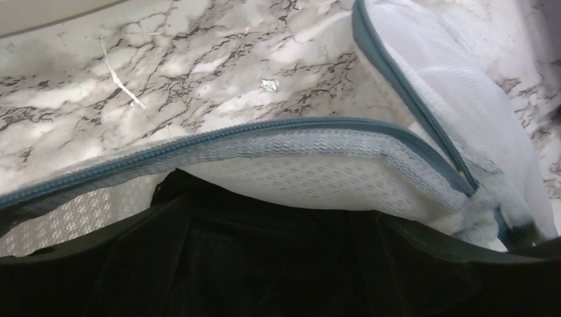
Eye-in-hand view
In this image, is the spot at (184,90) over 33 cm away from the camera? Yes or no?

No.

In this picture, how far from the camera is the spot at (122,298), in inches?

3.3 in.

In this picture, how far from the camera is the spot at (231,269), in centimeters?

14.5 cm.

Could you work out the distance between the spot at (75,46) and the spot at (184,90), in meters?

0.057 m.

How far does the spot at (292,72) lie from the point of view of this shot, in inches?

7.0 in.

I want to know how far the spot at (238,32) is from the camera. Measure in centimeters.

16.8 cm.

